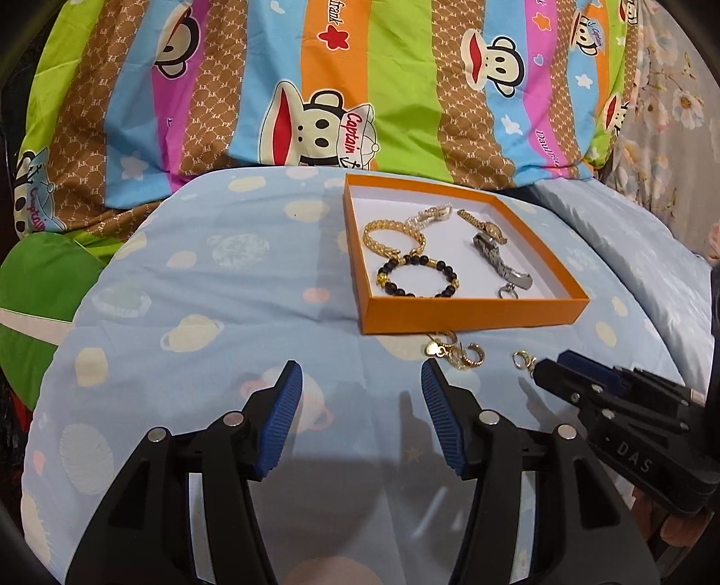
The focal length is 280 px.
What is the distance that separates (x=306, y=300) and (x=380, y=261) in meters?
0.074

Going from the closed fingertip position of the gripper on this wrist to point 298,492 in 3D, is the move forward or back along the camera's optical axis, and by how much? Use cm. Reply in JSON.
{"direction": "back", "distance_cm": 2.8}

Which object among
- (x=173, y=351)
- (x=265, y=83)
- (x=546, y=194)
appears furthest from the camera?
(x=546, y=194)

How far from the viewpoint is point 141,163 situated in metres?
0.361

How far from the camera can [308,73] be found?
1.221 feet

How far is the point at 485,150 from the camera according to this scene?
0.458 m

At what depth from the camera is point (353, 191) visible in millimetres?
311

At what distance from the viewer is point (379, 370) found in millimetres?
158

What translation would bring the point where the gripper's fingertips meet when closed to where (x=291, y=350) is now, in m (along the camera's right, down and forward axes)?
(-0.041, 0.000, 0.030)

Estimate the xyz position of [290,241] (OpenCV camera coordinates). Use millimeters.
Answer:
(-61, -45, 239)

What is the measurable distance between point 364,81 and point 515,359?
0.512m

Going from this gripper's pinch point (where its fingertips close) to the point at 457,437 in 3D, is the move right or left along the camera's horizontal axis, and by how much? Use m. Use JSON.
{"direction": "right", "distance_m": 0.030}

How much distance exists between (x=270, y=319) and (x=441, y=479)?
0.462 feet

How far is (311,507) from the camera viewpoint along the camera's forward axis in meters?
0.097

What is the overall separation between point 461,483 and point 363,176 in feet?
1.001

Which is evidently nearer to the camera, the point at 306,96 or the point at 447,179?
the point at 306,96

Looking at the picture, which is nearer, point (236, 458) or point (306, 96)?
point (236, 458)

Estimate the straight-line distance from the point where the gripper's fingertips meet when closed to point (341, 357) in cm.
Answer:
3.3

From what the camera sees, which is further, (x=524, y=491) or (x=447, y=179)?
(x=447, y=179)

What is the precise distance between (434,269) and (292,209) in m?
0.159

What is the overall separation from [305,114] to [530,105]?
0.585m

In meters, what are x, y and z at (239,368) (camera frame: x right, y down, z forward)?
(-0.069, 0.044, 0.146)

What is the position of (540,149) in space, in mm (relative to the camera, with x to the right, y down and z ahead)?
(451, -356, 514)

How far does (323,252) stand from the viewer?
23.4cm

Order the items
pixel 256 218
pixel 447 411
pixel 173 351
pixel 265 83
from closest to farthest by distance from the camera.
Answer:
pixel 447 411, pixel 173 351, pixel 256 218, pixel 265 83

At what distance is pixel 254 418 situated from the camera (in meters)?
0.078

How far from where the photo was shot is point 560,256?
0.977 feet
